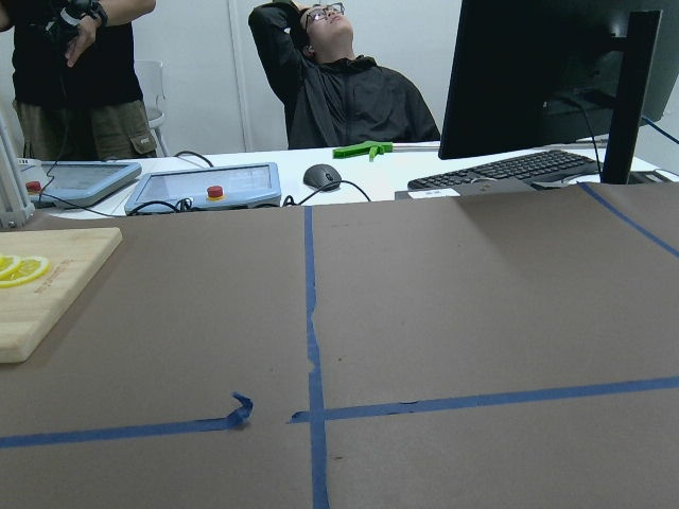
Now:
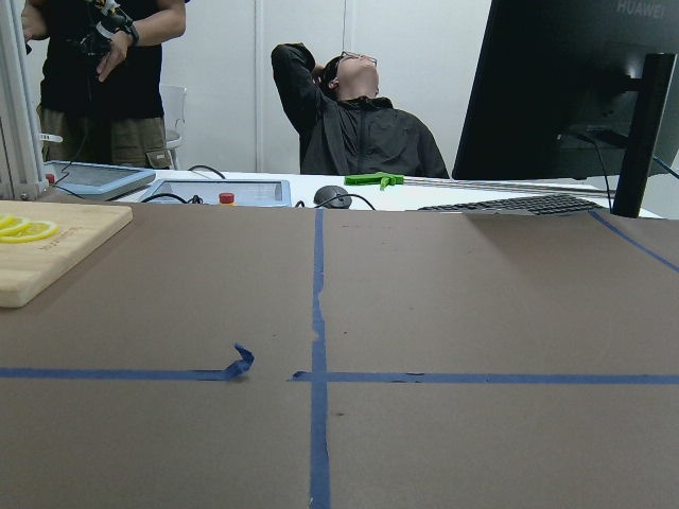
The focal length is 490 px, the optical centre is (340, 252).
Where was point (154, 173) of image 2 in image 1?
[140, 165]
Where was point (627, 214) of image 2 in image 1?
[617, 181]
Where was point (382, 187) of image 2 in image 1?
[371, 157]
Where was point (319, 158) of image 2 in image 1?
[306, 129]
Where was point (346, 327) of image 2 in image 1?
[340, 352]
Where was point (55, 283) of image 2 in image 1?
[54, 328]
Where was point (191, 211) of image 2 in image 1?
[180, 223]
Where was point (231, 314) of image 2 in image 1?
[228, 348]
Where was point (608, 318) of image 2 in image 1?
[596, 315]
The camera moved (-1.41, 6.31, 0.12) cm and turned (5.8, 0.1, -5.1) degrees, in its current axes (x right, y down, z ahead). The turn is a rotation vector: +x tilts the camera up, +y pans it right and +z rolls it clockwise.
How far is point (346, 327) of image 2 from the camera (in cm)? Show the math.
In image 1: (340, 352)
Lens distortion: small
Without the rotation = (340, 352) rotated by (-5.8, -0.1, 5.1) degrees = (328, 404)
Parallax in y = 404 - 327 = 77 px
Pixels from centre = 404 - 252 = 152 px
Depth = (focal length · move down - pixels from centre · move ahead) / parallax = (490 · 6.31 - 152 · 0.12) / 77 = (3091.9 - 18.24) / 77 = 3073.66 / 77 = 39.9 cm
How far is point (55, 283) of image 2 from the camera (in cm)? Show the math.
In image 1: (54, 328)
Lens distortion: small
Without the rotation = (54, 328) rotated by (-5.8, -0.1, 5.1) degrees = (40, 353)
Parallax in y = 353 - 283 = 70 px
Pixels from centre = 353 - 252 = 101 px
Depth = (focal length · move down - pixels from centre · move ahead) / parallax = (490 · 6.31 - 101 · 0.12) / 70 = (3091.9 - 12.12) / 70 = 3079.78 / 70 = 44.0 cm
